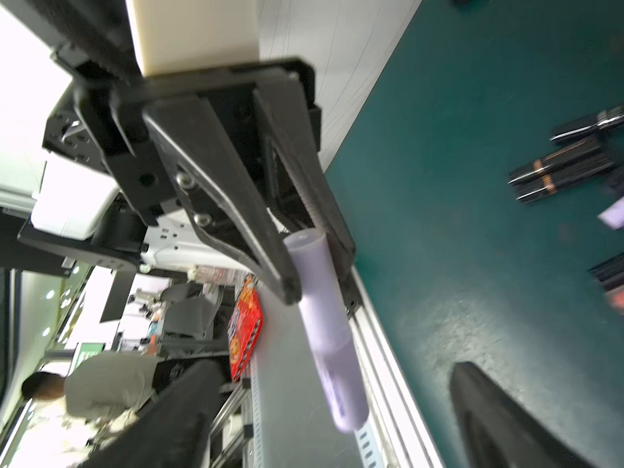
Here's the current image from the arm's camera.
<question>In terms of distance to the camera, which is greater: the surface at 373,269 or the surface at 490,257?</question>
<answer>surface at 373,269</answer>
<question>depth from camera for the surface at 474,264
In millimetres, please. Roughly is fine.</question>
<answer>313</answer>
<question>Checking: how far is the surface at 176,238 from my camera right now (millimetres)? Roughly is fine.</question>
<answer>424</answer>
<question>Find the distance between the surface at 475,187 and the camera. In millimetres, please. Roughly is fine.</question>
<answer>336</answer>
<question>Tell me the distance from the viewpoint to the surface at 461,341. In millimetres, please. Roughly is fine.</question>
<answer>305</answer>
<question>What distance separates the surface at 380,405 from the camera (millimetres)? Roughly is fine.</question>
<answer>377</answer>
